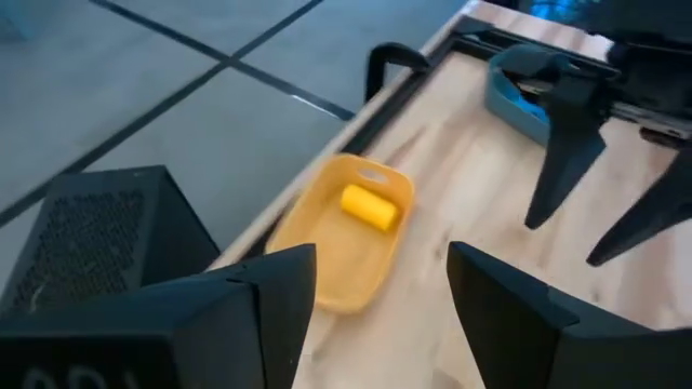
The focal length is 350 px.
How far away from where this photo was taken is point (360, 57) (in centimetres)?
200.1

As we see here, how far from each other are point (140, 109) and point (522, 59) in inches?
76.91

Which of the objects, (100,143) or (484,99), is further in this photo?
(100,143)

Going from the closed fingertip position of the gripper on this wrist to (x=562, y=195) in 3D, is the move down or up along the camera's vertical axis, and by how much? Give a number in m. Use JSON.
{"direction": "up", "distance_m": 0.021}

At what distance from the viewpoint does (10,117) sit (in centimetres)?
170.3

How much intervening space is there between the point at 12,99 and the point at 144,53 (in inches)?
26.64

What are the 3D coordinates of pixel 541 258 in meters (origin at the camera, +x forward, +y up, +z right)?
(0.375, -0.065, 0.206)

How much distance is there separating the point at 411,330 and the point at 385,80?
1.290 ft

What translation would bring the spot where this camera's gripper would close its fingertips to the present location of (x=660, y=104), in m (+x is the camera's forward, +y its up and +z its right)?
(0.068, 0.067, 0.149)

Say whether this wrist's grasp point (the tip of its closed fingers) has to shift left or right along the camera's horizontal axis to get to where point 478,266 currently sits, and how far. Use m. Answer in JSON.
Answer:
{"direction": "right", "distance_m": 0.021}

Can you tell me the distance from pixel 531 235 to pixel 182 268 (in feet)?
2.402

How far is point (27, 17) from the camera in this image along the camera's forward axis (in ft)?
7.305

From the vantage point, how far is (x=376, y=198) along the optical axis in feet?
1.246

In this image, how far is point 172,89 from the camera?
6.046 feet

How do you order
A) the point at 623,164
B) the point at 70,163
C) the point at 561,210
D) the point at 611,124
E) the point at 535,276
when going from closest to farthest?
the point at 535,276, the point at 561,210, the point at 623,164, the point at 611,124, the point at 70,163

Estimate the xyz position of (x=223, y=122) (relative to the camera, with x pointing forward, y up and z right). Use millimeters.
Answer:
(1688, 365, -610)

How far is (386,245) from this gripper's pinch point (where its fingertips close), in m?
0.269

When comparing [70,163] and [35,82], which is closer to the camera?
[70,163]

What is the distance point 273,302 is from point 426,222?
34.7 cm

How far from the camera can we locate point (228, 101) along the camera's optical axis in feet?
5.844

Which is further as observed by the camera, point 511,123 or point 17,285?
point 17,285

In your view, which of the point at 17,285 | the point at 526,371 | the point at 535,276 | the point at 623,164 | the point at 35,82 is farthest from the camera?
the point at 35,82

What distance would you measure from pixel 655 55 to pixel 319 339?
0.311 metres

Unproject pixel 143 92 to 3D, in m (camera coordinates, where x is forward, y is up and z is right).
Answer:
(1.824, 0.556, -1.084)

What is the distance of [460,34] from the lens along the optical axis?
0.594 m

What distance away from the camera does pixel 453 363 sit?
0.313 m

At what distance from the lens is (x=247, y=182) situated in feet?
4.817
